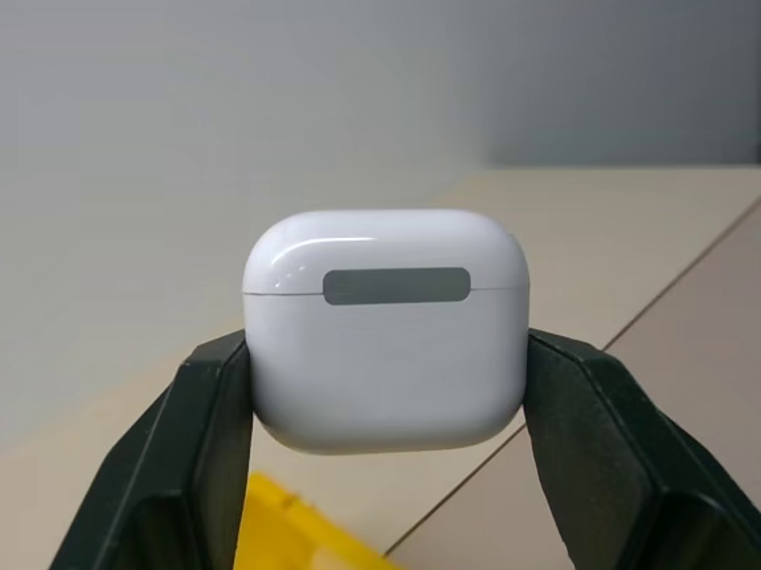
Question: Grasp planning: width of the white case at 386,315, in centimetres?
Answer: about 4.8 cm

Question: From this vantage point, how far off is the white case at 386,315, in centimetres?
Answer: about 8.8 cm

